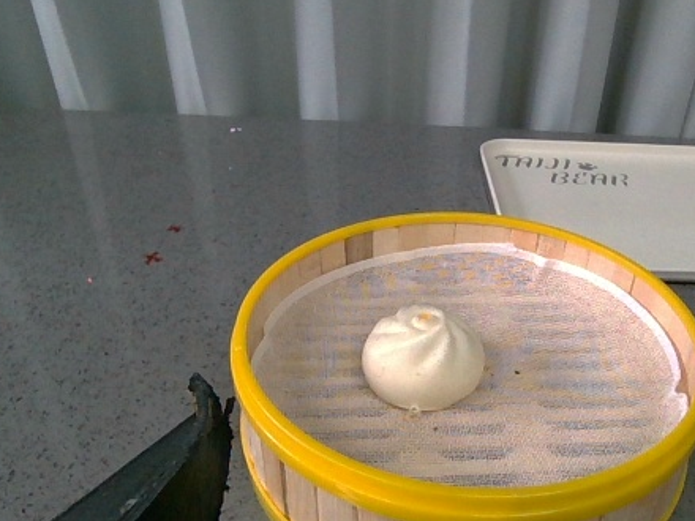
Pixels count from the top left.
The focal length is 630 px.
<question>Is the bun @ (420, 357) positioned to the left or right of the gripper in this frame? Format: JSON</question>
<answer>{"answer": "left"}</answer>
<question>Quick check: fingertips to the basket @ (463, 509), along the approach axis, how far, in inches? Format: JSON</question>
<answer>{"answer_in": 2.6}</answer>
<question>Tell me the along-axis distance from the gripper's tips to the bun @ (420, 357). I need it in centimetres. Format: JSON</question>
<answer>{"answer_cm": 15.6}</answer>
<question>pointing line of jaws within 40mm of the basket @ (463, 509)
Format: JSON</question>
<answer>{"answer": false}</answer>
